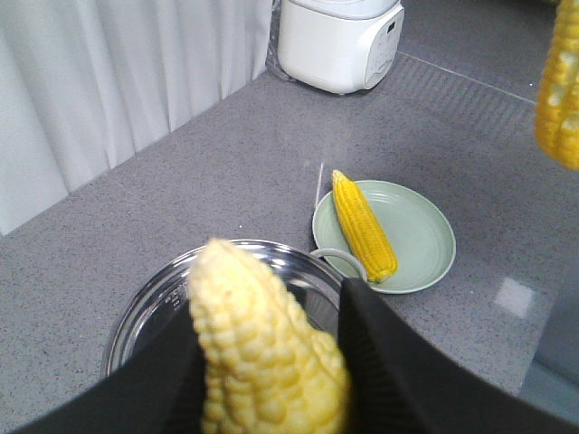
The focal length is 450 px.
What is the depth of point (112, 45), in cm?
60.9
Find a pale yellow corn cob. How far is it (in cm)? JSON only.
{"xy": [263, 344], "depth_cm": 8.9}
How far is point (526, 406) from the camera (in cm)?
6.4
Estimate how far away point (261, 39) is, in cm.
86.5
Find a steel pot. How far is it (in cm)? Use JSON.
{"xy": [136, 316], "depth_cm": 41.1}
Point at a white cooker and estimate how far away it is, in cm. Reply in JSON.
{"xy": [339, 41], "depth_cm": 78.8}
